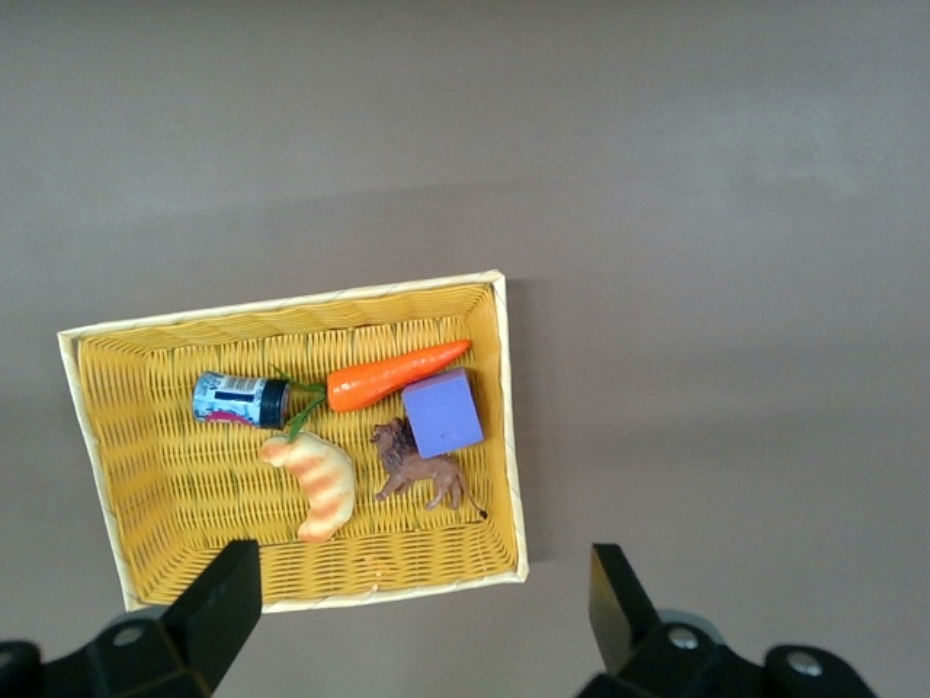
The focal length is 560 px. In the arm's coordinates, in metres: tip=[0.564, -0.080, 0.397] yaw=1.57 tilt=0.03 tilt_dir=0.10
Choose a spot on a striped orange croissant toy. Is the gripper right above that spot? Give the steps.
Striped orange croissant toy: pixel (321, 466)
Where the gripper would land: (451, 358)
Error right in the picture ≈ -0.124 m
Error up in the picture ≈ -0.100 m
Picture right, in the arm's axes = (cos(yaw), sin(yaw)) = (cos(1.57), sin(1.57)) = (0.001, 1.000)
Picture up, in the arm's axes = (-sin(yaw), cos(yaw)) = (-1.000, 0.001)
Move = error right × picture right + error up × picture up = -0.124 × (0.001, 1.000) + (-0.100) × (-1.000, 0.001) = (0.100, -0.124) m
Target = tip + move = (0.564, -0.080) + (0.100, -0.124) = (0.664, -0.204) m
Length of the move = √(0.100² + (-0.124)²) = 0.159 m
Lined up (within 0.02 m)? 0.159 ≥ 0.02, so no
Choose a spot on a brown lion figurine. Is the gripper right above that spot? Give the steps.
Brown lion figurine: pixel (404, 466)
Where the gripper would land: (451, 358)
Error right in the picture ≈ -0.046 m
Error up in the picture ≈ -0.101 m
Picture right, in the arm's axes = (cos(yaw), sin(yaw)) = (cos(1.57), sin(1.57)) = (0.001, 1.000)
Picture up, in the arm's axes = (-sin(yaw), cos(yaw)) = (-1.000, 0.001)
Move = error right × picture right + error up × picture up = -0.046 × (0.001, 1.000) + (-0.101) × (-1.000, 0.001) = (0.101, -0.046) m
Target = tip + move = (0.564, -0.080) + (0.101, -0.046) = (0.665, -0.126) m
Length of the move = √(0.101² + (-0.046)²) = 0.111 m
Lined up (within 0.02 m)? 0.111 ≥ 0.02, so no
